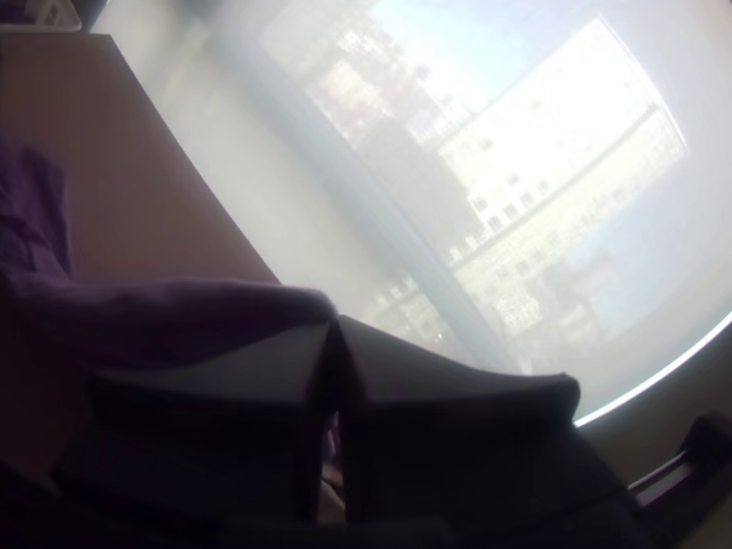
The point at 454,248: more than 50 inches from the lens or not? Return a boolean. false
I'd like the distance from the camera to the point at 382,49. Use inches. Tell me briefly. It's about 22.6 inches away.
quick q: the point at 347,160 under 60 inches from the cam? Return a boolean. true
